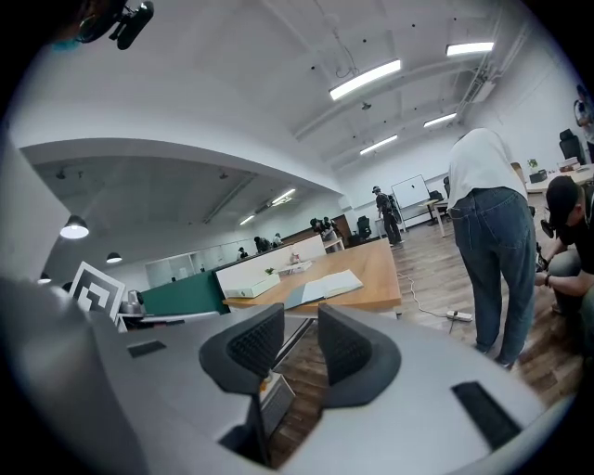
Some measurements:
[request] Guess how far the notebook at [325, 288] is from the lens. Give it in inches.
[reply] About 21.0 in.
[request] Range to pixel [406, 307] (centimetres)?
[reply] About 111.4 cm.
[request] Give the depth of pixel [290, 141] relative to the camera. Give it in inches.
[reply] About 110.5 in.
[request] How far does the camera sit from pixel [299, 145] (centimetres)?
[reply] About 315.6 cm.
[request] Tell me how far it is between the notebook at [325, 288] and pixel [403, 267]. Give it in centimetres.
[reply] About 218.8 cm.
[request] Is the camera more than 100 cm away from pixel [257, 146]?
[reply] Yes.
